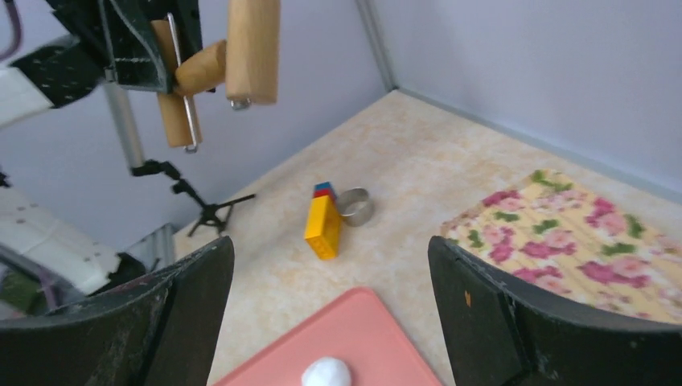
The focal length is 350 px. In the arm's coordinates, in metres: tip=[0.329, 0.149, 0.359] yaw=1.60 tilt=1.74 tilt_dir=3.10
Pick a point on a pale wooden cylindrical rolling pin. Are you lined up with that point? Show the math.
Pale wooden cylindrical rolling pin: at (252, 68)
Where the gripper would land if it went straight down: below the picture
Gap right in the picture ≈ -0.026 m
Gap up in the picture ≈ 0.091 m
Picture right, in the arm's axes = (cos(yaw), sin(yaw)) = (cos(1.60), sin(1.60)) = (-0.029, 1.000)
Picture up, in the arm's axes = (-sin(yaw), cos(yaw)) = (-1.000, -0.029)
Move = gap right · picture right + gap up · picture up = -0.026 · (-0.029, 1.000) + 0.091 · (-1.000, -0.029) = (-0.090, -0.029) m
Goal = tip + move = (0.329, 0.149) + (-0.090, -0.029) = (0.239, 0.120) m
Distance to move = √((-0.090)² + (-0.029)²) = 0.095 m
Lined up (within 0.02 m)? 0.095 ≥ 0.02, so no
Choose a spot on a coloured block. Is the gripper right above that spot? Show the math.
Coloured block: at (322, 227)
Where the gripper would land if it went straight down: below the picture
Gap right in the picture ≈ -0.131 m
Gap up in the picture ≈ 0.321 m
Picture right, in the arm's axes = (cos(yaw), sin(yaw)) = (cos(1.60), sin(1.60)) = (-0.029, 1.000)
Picture up, in the arm's axes = (-sin(yaw), cos(yaw)) = (-1.000, -0.029)
Move = gap right · picture right + gap up · picture up = -0.131 · (-0.029, 1.000) + 0.321 · (-1.000, -0.029) = (-0.317, -0.140) m
Goal = tip + move = (0.329, 0.149) + (-0.317, -0.140) = (0.012, 0.009) m
Distance to move = √((-0.317)² + (-0.140)²) = 0.347 m
Lined up (within 0.02 m)? 0.347 ≥ 0.02, so no
